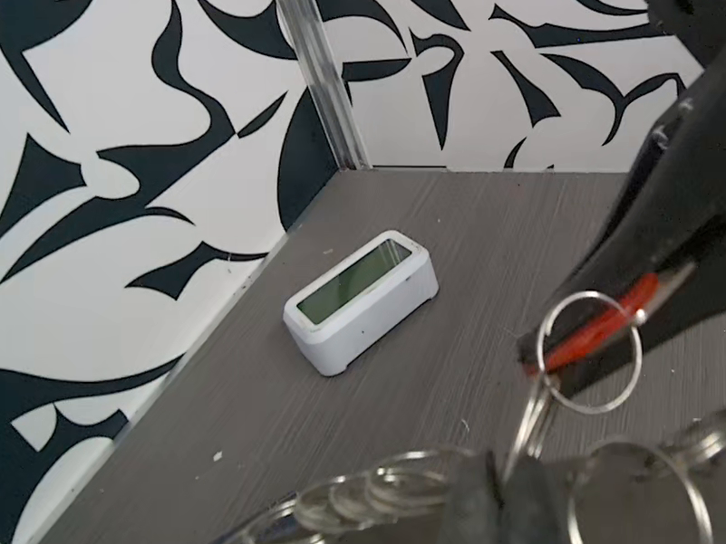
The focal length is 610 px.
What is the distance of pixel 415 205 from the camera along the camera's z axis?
29.62 inches

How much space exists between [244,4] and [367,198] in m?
0.269

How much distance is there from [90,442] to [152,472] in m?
0.091

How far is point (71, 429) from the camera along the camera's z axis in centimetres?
63.6

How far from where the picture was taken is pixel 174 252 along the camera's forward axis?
0.703 metres

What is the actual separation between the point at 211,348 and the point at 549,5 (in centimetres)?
50.0

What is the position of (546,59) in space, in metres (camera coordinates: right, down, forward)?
(0.221, -0.238, 0.677)

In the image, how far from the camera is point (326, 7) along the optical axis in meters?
0.785

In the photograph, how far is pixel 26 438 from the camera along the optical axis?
1.984 ft

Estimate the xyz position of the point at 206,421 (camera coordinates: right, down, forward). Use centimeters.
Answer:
(-12.9, 11.6, 61.1)

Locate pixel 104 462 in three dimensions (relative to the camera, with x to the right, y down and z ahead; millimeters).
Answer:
(-211, 144, 620)

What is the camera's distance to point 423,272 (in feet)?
1.954

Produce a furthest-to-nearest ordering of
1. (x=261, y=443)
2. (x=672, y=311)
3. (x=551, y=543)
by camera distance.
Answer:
(x=261, y=443), (x=672, y=311), (x=551, y=543)

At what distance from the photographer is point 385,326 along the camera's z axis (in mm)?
595

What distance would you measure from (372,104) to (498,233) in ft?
0.980

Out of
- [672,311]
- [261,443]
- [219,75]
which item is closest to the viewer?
[672,311]

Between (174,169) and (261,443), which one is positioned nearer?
(261,443)

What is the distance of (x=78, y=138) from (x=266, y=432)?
0.300 m

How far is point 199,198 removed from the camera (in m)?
0.723

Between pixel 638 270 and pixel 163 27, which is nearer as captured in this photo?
pixel 638 270

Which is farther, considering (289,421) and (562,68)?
(562,68)

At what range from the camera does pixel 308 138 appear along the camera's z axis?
2.812 ft

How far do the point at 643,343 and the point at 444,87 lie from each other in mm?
706
